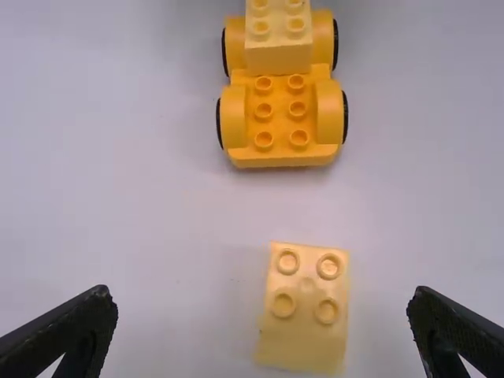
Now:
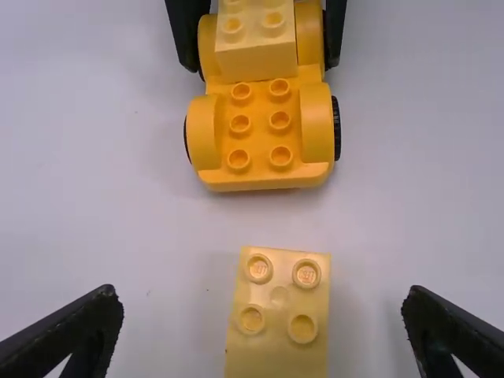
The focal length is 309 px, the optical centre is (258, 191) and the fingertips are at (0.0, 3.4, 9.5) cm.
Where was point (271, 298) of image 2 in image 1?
[299, 286]
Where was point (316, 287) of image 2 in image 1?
[338, 278]
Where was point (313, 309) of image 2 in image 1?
[335, 295]
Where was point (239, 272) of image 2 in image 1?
[270, 265]
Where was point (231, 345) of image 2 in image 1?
[265, 326]
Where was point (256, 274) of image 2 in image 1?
[286, 266]
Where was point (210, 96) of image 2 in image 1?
[238, 86]
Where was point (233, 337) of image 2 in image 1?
[267, 319]
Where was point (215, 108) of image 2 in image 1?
[245, 97]
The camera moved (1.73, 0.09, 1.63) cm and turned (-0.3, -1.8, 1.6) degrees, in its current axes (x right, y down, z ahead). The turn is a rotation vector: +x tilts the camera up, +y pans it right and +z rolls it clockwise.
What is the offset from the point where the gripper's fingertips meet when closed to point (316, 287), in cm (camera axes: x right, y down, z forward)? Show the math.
Match in image 1: (338, 278)
Lens distortion: small
Corrected for the turn = (338, 278) rotated by (0.3, 1.8, -1.6) degrees = (351, 275)
Disparity in x = 351 - 316 = 35 px
Pixels from centre = 351 - 258 = 93 px
Depth = (focal length × move right - pixels from centre × move ahead) / disparity = (309 × 1.73 - 93 × 1.63) / 35 = (534.57 - 151.59) / 35 = 382.98 / 35 = 10.9 cm
Right of the camera = (x - centre x) × depth / focal length = (316 - 258) × 10.9 / 309 = 2.0 cm
Down from the camera = (y - centre y) × depth / focal length = (287 - 191) × 10.9 / 309 = 3.4 cm
Offset = (right, down, depth) - fingertips = (2.0, 3.4, 10.9) - (0.0, 3.4, 9.5) = (2.0, 0.0, 1.4) cm
Between the fingers? maybe
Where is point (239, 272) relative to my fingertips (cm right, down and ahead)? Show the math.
Match in image 1: (270, 265)
Lens distortion: small
Corrected for the turn = (270, 265) rotated by (0.3, 1.8, -1.6) degrees = (282, 263)
Disparity in x = 282 - 239 = 43 px
Pixels from centre = 282 - 258 = 24 px
Depth = (focal length × move right - pixels from centre × move ahead) / disparity = (309 × 1.73 - 24 × 1.63) / 43 = (534.57 - 39.12) / 43 = 495.45 / 43 = 11.5 cm
Right of the camera = (x - centre x) × depth / focal length = (239 - 258) × 11.5 / 309 = -0.7 cm
Down from the camera = (y - centre y) × depth / focal length = (272 - 191) × 11.5 / 309 = 3.0 cm
Offset = (right, down, depth) - fingertips = (-0.7, 3.0, 11.5) - (0.0, 3.4, 9.5) = (-0.7, -0.4, 2.0) cm
Between the fingers? no
